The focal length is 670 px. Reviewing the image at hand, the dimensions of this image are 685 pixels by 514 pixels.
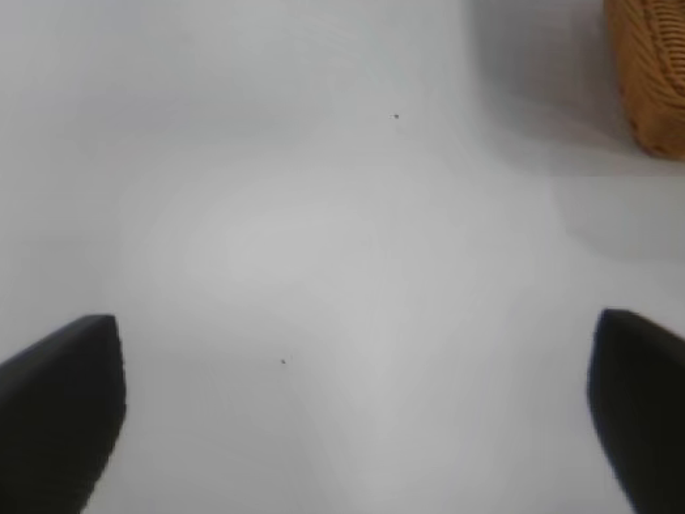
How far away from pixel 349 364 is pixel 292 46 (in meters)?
0.21

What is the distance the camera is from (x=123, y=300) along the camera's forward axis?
362mm

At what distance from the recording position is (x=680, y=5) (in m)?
0.44

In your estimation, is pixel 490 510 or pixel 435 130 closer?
pixel 490 510

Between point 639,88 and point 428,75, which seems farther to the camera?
point 428,75

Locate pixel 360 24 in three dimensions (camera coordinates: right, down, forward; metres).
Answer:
(0.012, -0.156, 0.444)

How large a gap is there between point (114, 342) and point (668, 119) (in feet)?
1.02

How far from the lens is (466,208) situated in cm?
38.8

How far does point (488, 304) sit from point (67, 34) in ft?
1.03

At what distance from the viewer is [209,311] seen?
360 mm

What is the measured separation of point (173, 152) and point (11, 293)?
0.12 meters

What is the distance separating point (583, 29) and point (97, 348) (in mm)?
426

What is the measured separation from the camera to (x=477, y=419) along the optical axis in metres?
0.34

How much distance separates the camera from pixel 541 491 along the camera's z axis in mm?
328

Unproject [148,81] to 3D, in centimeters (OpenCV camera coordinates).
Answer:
(-12.1, -11.0, 42.1)

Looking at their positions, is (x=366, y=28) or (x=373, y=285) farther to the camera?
(x=366, y=28)

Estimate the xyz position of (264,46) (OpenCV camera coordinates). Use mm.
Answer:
(-51, -137, 435)

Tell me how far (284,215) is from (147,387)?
0.12m

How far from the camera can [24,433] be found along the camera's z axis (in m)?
0.09

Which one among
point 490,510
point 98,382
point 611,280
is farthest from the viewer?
point 611,280

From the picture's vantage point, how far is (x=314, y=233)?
1.246ft

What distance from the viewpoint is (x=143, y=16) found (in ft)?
1.45

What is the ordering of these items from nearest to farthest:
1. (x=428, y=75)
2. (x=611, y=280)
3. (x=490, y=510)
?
(x=490, y=510), (x=611, y=280), (x=428, y=75)
